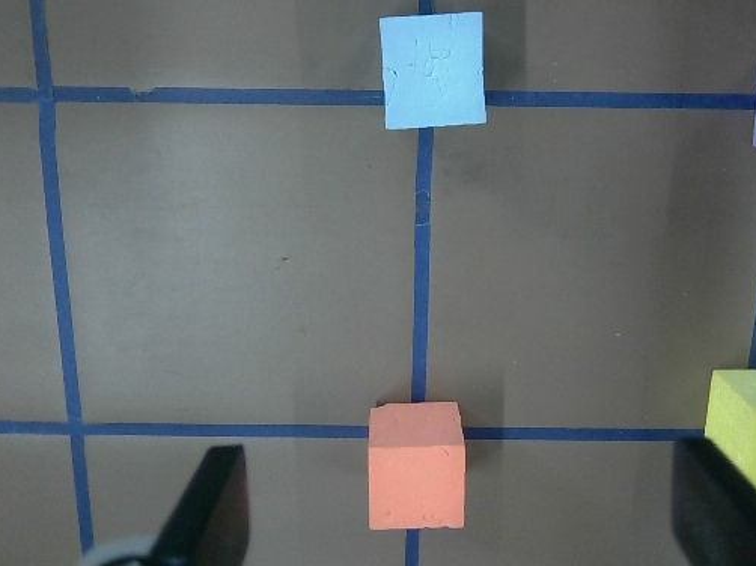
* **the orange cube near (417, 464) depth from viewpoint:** 0.438 m
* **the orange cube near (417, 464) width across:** 0.061 m
